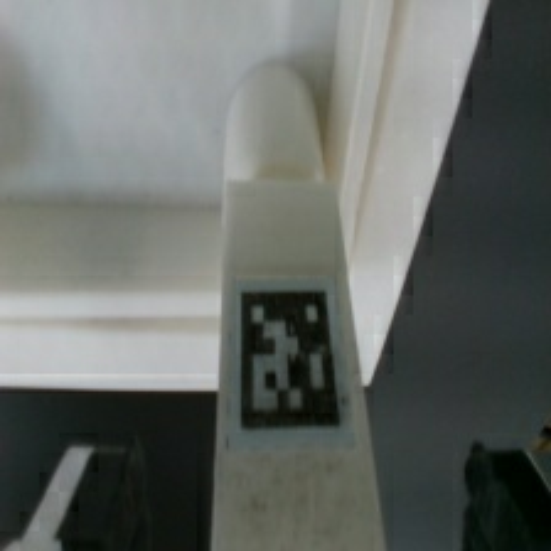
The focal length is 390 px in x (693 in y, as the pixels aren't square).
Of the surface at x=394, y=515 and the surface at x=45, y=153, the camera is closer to the surface at x=45, y=153.
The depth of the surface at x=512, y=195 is 0.163 m.
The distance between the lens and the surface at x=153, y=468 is 0.227 m.
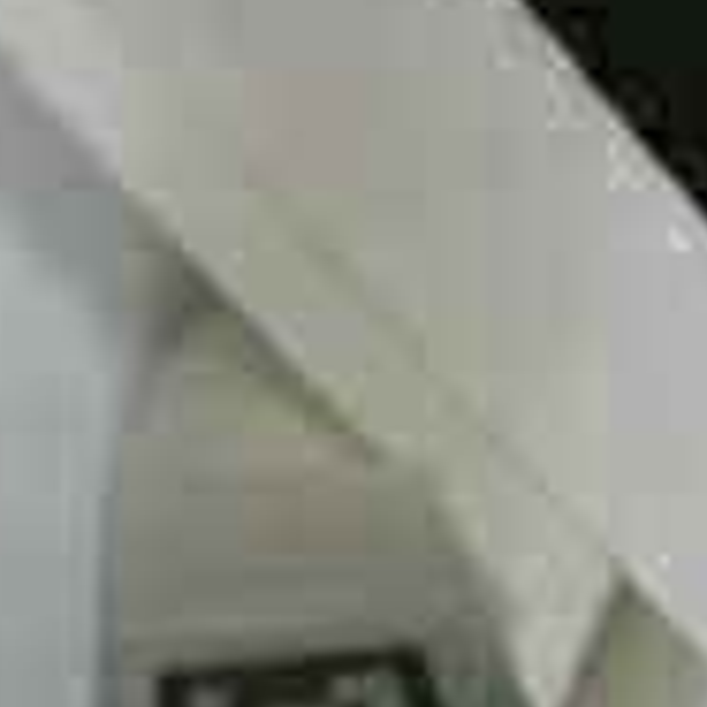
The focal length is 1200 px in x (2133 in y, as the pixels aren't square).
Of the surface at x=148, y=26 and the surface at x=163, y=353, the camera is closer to the surface at x=148, y=26.
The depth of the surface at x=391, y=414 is 0.112 m.
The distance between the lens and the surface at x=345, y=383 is 0.111 m.
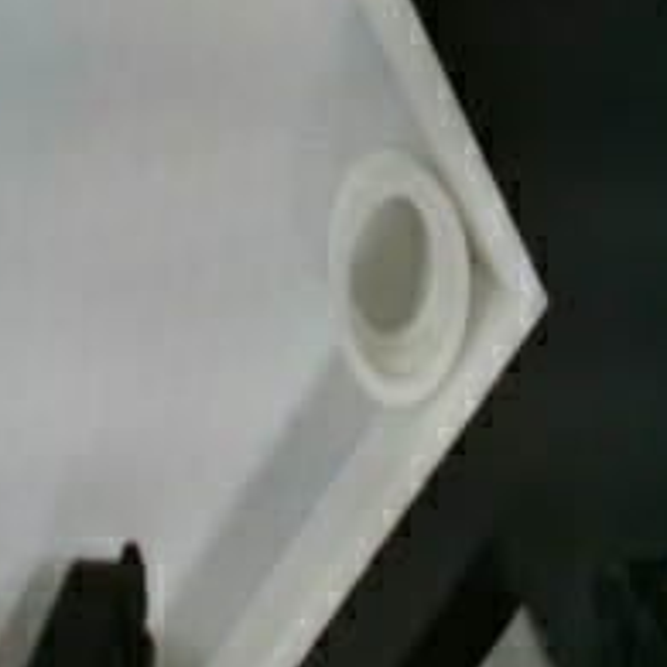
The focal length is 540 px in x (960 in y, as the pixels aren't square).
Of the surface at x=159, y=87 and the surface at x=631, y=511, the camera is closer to the surface at x=159, y=87.
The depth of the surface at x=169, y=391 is 0.158 m.
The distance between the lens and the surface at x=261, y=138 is 0.148 m.
